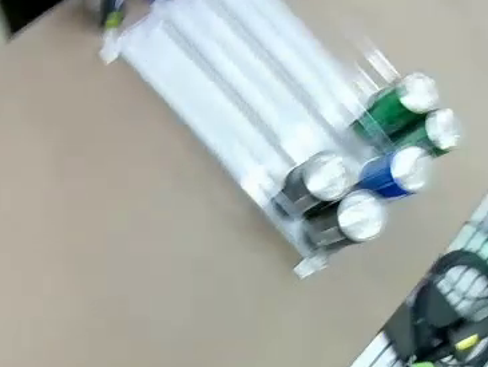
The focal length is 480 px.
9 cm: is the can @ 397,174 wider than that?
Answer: No.
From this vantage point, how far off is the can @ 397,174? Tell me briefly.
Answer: The range from the camera to the can @ 397,174 is 47.7 cm.
